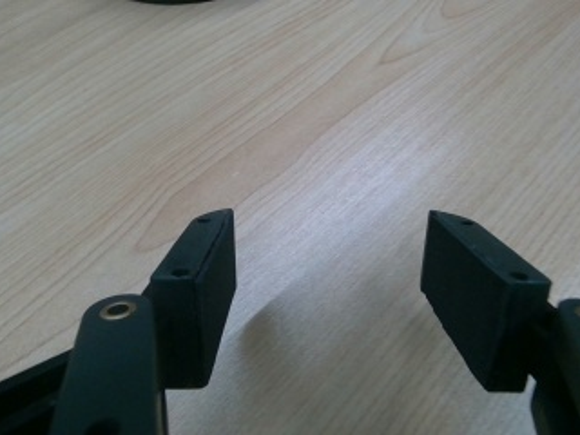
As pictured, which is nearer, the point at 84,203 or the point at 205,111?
the point at 84,203

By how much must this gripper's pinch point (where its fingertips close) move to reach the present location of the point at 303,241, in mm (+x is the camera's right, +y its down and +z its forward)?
(-6, 1, 14)

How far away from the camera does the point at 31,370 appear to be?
0.207 feet

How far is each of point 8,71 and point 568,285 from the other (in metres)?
0.255

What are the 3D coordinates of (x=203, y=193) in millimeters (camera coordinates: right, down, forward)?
(-31, -9, 142)

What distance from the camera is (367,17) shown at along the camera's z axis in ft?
0.631

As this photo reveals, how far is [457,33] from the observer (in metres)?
0.178

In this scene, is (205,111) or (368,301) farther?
(205,111)

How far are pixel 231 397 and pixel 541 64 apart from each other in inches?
6.85

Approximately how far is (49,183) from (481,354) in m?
0.155

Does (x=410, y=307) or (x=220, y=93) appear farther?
(x=220, y=93)

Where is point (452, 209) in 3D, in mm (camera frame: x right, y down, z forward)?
(53, -3, 128)

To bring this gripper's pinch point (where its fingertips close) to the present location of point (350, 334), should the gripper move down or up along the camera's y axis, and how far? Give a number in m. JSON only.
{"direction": "down", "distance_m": 0.026}

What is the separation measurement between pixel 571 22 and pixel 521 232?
12.0cm

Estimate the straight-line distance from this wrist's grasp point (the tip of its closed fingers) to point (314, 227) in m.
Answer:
0.017

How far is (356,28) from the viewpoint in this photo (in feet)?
0.617

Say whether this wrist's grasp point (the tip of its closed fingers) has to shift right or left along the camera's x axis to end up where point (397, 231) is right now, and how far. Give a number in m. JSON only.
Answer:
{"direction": "right", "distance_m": 0.024}

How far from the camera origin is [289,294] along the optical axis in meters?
0.117

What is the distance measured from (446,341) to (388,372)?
0.018 m

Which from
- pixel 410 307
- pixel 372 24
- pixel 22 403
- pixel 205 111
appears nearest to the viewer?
pixel 22 403

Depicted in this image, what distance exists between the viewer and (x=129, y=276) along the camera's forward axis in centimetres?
12.6

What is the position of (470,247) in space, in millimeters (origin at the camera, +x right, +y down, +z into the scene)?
(36, 6, 78)

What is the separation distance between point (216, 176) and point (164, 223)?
1.01 inches

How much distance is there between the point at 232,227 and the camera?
9.8 cm

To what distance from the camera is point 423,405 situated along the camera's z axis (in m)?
0.098

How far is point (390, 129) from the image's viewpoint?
0.491 feet

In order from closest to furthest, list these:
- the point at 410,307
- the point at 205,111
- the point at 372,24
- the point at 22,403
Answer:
the point at 22,403
the point at 410,307
the point at 205,111
the point at 372,24
